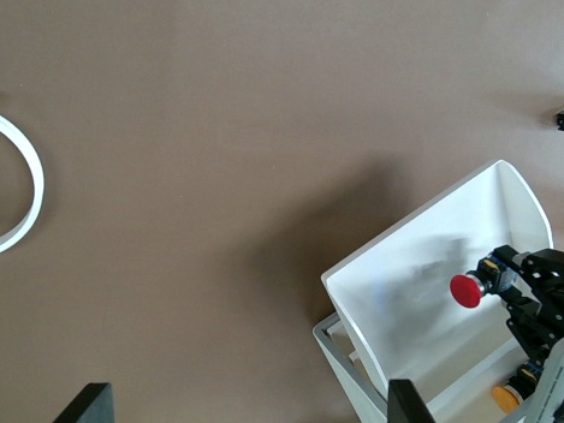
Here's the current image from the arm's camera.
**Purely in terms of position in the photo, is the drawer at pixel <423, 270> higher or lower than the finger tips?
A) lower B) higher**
B)

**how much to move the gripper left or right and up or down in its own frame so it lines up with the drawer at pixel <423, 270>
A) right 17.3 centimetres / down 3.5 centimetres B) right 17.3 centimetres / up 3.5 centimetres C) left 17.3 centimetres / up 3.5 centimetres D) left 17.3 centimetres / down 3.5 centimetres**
A)

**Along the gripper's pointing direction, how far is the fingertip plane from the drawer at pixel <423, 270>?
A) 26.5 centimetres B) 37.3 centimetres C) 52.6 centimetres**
B)

